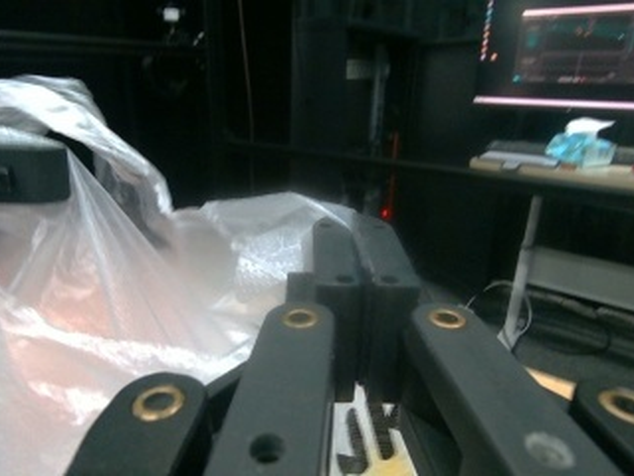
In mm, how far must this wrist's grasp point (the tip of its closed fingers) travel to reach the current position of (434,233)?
1877

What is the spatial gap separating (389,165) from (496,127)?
911 millimetres

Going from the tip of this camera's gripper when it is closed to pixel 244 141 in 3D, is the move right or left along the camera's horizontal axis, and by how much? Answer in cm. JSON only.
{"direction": "left", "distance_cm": 25.6}

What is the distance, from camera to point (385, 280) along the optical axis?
0.265ft

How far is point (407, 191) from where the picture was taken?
6.575 ft

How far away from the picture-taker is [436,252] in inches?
75.81

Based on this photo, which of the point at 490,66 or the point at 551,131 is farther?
the point at 551,131

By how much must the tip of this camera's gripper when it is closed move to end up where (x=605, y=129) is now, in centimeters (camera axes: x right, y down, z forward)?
(78.0, -30.2, 106.2)

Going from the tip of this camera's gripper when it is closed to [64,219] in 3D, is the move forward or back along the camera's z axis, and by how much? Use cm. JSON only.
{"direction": "forward", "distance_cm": 7.3}

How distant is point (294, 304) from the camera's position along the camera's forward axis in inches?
2.97

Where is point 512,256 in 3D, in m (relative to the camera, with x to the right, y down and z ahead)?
(0.740, 0.072, 1.637)

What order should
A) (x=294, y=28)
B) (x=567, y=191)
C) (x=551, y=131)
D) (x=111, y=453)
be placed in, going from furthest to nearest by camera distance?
(x=551, y=131)
(x=294, y=28)
(x=567, y=191)
(x=111, y=453)

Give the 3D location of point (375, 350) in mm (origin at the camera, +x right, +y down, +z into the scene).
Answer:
(11, 21, 81)

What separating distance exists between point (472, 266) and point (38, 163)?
70.76 inches

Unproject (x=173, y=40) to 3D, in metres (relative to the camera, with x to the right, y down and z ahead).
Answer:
(-0.468, -0.642, 1.392)

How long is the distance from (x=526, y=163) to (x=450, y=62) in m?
0.901

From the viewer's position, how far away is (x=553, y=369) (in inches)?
58.66

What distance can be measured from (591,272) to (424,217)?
2.269ft

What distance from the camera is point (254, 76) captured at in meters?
1.476

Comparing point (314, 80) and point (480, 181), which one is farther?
point (314, 80)

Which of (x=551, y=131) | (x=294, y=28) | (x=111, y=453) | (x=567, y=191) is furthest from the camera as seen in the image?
(x=551, y=131)

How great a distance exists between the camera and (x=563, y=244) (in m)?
1.506

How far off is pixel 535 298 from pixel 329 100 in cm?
119.6

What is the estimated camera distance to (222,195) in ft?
5.090

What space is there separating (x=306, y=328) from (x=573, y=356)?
1814 mm

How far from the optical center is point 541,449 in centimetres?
4.7

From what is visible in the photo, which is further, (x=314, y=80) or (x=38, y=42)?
(x=314, y=80)
